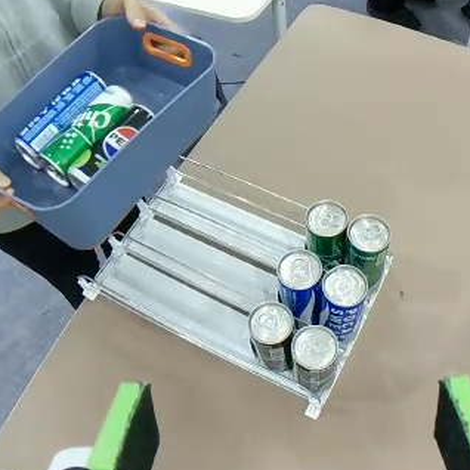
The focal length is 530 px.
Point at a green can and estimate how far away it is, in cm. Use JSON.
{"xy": [370, 234], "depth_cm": 62.4}
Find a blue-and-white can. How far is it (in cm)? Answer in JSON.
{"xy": [300, 268], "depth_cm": 60.3}
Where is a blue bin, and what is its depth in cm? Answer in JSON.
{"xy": [163, 65], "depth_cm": 69.0}
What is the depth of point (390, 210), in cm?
81.1
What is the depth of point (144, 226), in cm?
79.3
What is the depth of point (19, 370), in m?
1.565
